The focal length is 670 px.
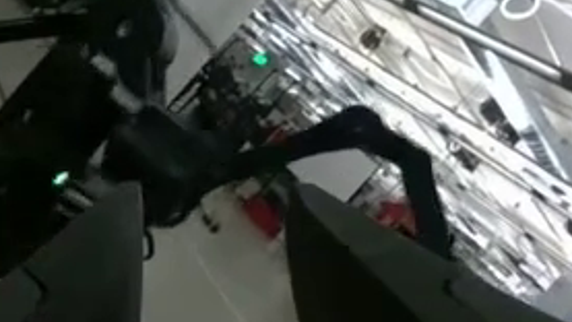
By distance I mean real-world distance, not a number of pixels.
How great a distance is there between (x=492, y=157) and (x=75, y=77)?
181.80 inches

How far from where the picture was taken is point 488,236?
4953mm

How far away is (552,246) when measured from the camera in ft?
16.129

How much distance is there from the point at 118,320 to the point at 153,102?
0.439 m

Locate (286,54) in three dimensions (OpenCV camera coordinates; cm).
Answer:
(-1.5, -76.3, 482.8)

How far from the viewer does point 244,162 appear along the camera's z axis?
533 mm

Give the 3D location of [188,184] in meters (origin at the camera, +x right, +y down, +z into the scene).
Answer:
(-0.072, 0.017, 0.488)

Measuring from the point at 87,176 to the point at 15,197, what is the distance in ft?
0.177

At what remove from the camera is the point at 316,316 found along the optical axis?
9.4cm

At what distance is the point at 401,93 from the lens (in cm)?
489.7

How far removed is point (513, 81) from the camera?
4.713 m

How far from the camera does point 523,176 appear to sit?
4.843m

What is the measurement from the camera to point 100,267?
0.074 meters

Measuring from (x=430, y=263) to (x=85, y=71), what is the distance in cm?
43.6

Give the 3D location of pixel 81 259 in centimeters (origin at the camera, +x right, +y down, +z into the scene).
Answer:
(-2.3, 1.1, 7.5)

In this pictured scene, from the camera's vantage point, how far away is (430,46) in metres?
4.811
